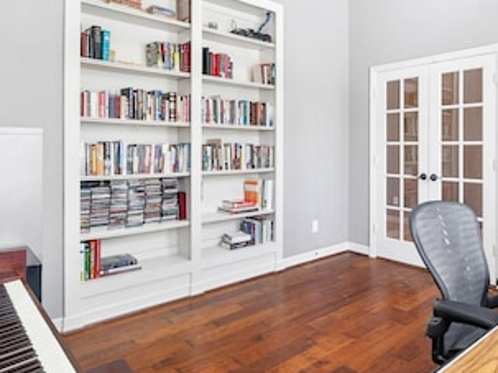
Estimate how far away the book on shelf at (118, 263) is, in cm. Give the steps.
Edge pixels: (100, 268), (139, 261)
Actual size ≈ 27.4 cm
Apparent size = √((139 - 100)² + (268 - 261)²) = 40 px
Focal length ≈ 380 px
Depth = focal length · actual size / apparent size = 380 · 27.4 / 40 = 260.3 cm
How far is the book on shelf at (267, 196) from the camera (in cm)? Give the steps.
Edge pixels: (268, 178), (267, 210)
Actual size ≈ 29.0 cm
Apparent size = √((268 - 267)² + (210 - 178)²) = 32 px
Depth = focal length · actual size / apparent size = 380 · 29.0 / 32 = 344.4 cm
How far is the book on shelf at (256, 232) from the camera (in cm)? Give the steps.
Edge pixels: (238, 230), (275, 230)
Actual size ≈ 32.3 cm
Apparent size = 275 - 238 = 37 px
Depth = focal length · actual size / apparent size = 380 · 32.3 / 37 = 331.7 cm
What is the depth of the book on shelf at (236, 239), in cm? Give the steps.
Edge pixels: (220, 243), (252, 237)
Actual size ≈ 28.1 cm
Apparent size = √((252 - 220)² + (243 - 237)²) = 33 px
Depth = focal length · actual size / apparent size = 380 · 28.1 / 33 = 323.6 cm
